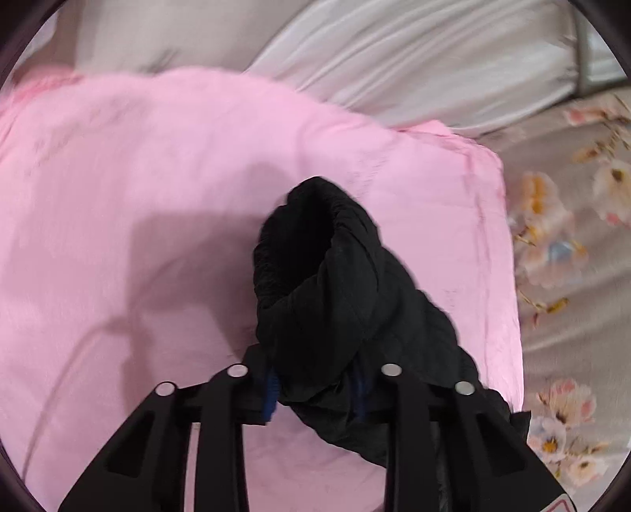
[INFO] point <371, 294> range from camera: 9.2 cm.
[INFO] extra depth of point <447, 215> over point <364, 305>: 23.7 cm.
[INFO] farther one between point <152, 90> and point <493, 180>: Point <493, 180>.
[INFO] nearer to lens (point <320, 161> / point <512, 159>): Point <320, 161>.
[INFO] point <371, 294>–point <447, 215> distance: 30.6 cm.
